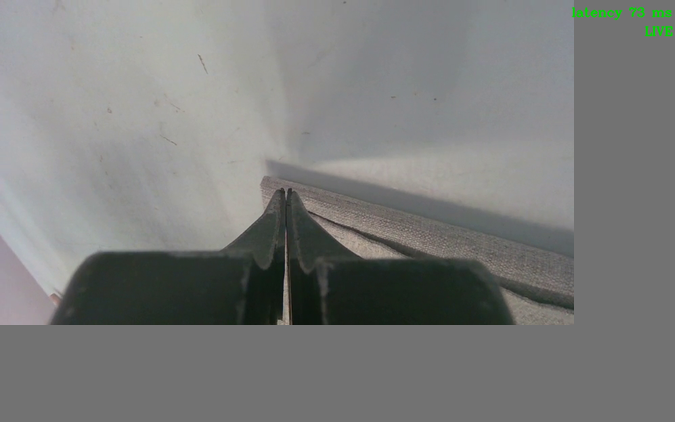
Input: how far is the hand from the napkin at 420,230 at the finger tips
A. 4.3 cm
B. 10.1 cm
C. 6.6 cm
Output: C. 6.6 cm
